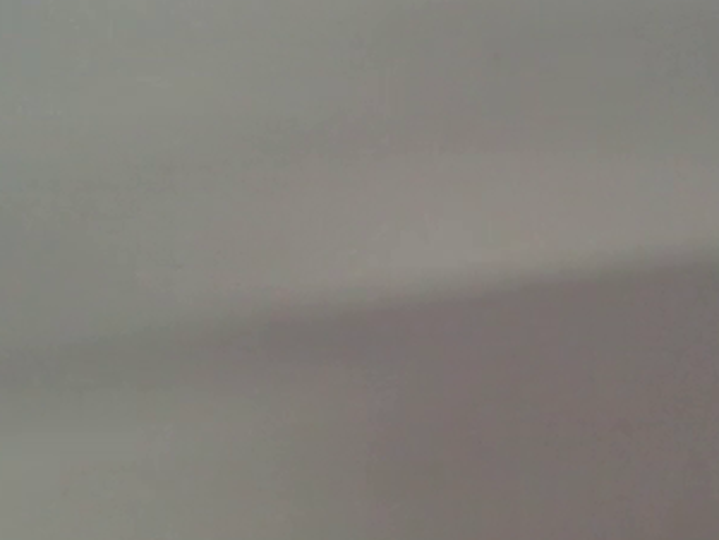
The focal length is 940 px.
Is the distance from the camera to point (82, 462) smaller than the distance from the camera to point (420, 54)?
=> yes
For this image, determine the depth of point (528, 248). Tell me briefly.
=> Maybe 16 inches.
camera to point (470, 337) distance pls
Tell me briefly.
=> 15 inches or so.
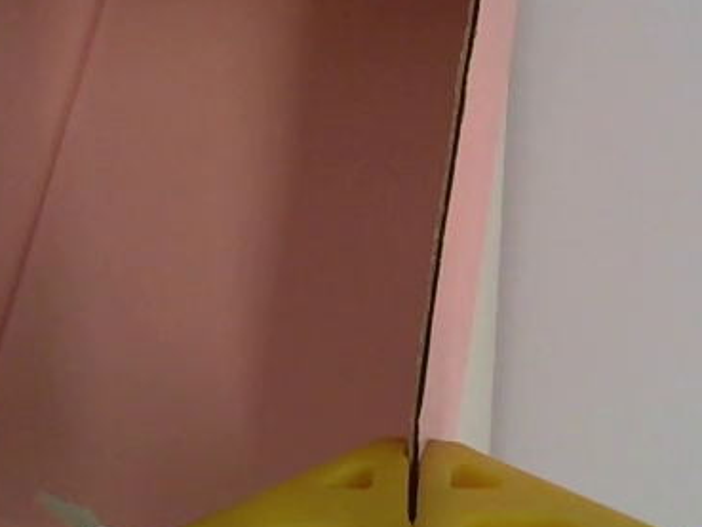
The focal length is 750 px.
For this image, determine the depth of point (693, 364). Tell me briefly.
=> Maybe 20 inches.
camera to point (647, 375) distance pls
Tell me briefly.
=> 20 inches or so.
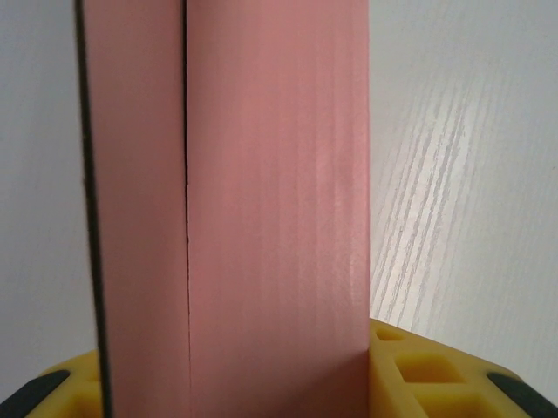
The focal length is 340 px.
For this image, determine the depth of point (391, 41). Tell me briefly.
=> Maybe 7 inches.
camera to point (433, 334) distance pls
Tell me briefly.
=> 7 inches or so.
